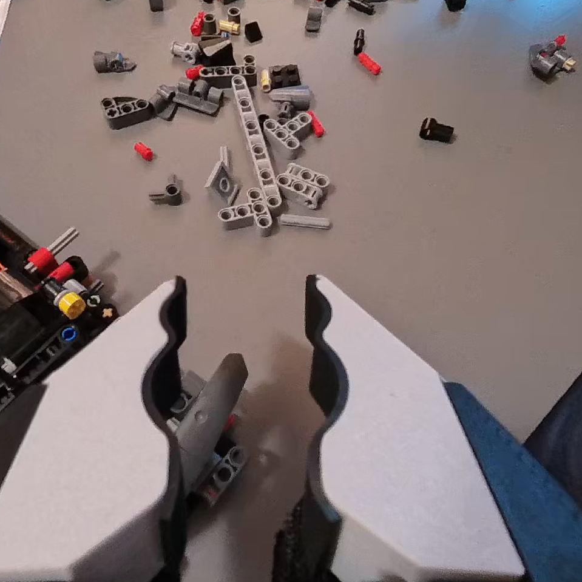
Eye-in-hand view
Question: How far does the camera sit from the small dark grey lego sub-assembly at (210,418)?
a) 16.1 centimeters
b) 8.5 centimeters
c) 4.5 centimeters
Answer: a) 16.1 centimeters

Question: How far does the camera sit from point (18,359)?
a) 8.7 centimeters
b) 16.0 centimeters
Answer: b) 16.0 centimeters

Question: How far does the camera sit from point (218,182)?
a) 46.7 centimeters
b) 11.8 centimeters
c) 23.4 centimeters
Answer: c) 23.4 centimeters

Question: How far does the camera sit from point (517,192)?
a) 25.9 centimeters
b) 17.6 centimeters
c) 12.0 centimeters
Answer: a) 25.9 centimeters

Question: How far does the camera sit from point (278,59)?
a) 29.1 centimeters
b) 16.1 centimeters
Answer: a) 29.1 centimeters

